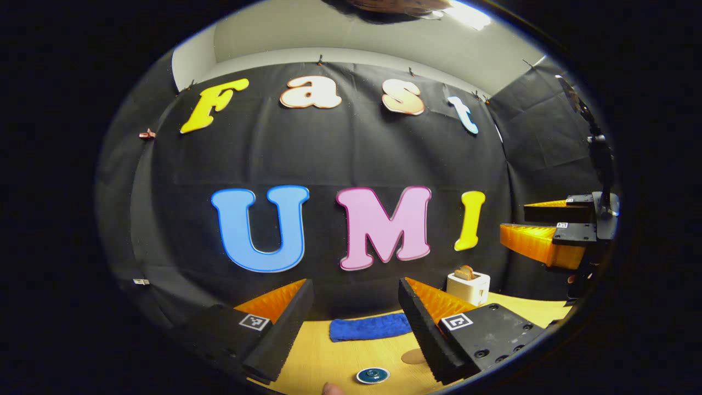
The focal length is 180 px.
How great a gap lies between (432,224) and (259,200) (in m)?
0.586

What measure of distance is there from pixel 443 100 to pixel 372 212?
2.423ft

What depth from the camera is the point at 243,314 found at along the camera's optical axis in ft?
0.219

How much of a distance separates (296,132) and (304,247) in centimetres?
41.7

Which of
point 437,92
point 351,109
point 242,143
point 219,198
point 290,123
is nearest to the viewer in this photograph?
point 219,198

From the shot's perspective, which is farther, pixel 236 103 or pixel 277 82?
pixel 277 82

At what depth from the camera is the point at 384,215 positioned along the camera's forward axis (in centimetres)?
54.1

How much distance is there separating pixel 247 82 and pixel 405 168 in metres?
0.806

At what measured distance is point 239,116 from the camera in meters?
0.478

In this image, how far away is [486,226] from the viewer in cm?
64.2

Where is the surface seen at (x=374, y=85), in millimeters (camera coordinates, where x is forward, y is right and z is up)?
(609, 106, 564)

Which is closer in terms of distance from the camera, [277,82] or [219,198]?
[219,198]

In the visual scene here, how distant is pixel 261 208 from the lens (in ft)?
1.522

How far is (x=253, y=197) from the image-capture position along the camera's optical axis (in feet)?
1.499

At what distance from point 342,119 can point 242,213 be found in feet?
1.580

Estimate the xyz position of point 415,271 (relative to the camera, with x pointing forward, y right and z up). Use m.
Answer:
(0.579, 0.244, -0.304)

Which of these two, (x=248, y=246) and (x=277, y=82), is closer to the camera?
(x=248, y=246)

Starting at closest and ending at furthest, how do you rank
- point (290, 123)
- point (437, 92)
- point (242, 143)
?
point (242, 143)
point (290, 123)
point (437, 92)

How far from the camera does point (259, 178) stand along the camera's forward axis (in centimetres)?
46.8

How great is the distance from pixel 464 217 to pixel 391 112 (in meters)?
0.565

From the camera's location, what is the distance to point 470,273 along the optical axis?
20.86 inches

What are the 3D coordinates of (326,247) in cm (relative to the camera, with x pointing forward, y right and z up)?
(51.2, -7.3, -16.4)

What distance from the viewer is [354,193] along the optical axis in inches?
20.72
